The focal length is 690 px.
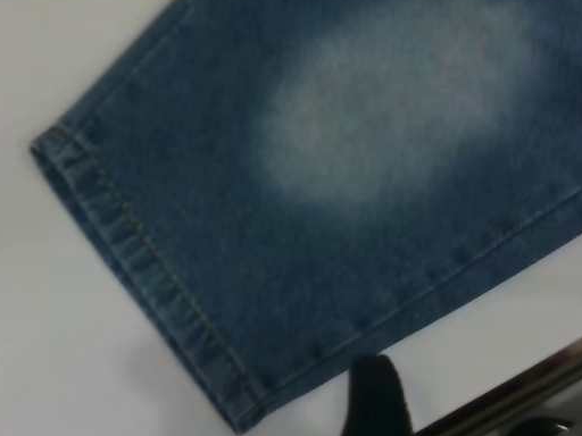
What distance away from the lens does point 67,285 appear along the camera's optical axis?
1.072 feet

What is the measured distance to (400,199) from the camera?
1.118 feet

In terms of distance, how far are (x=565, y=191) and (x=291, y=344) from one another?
155 mm

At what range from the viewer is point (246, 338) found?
0.326 metres

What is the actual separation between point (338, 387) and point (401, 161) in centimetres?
11.3

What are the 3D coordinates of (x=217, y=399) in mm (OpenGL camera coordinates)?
(-34, -85, -321)

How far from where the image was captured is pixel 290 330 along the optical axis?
0.330 meters

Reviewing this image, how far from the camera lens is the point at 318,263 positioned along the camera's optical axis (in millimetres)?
335

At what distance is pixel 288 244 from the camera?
1.097 feet

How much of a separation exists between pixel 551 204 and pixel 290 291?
137 mm

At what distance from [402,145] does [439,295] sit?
76 mm

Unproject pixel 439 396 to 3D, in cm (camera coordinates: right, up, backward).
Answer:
(7.2, -8.8, -34.0)

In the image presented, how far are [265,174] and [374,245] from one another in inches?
2.50

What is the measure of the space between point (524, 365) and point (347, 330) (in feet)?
0.295

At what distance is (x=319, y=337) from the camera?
1.087ft

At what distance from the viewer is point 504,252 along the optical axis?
0.348m

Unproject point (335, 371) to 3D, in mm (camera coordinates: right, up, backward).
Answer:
(21, -74, -331)

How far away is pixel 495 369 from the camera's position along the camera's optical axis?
34.4cm
